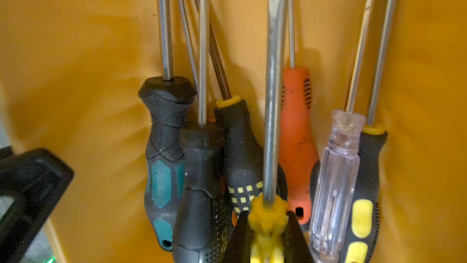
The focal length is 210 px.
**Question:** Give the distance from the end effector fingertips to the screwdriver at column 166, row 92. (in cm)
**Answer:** 7.3 centimetres

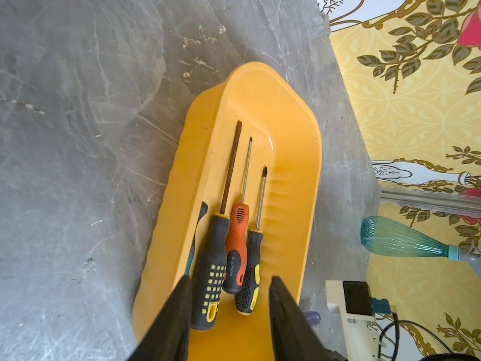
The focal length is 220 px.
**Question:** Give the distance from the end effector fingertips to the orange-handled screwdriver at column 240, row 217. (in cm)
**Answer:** 14.6 centimetres

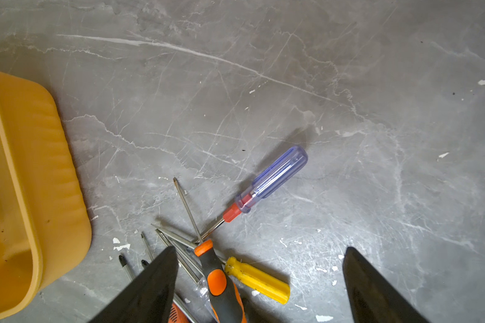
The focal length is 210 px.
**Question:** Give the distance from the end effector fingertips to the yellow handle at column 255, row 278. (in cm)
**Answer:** 13.4 centimetres

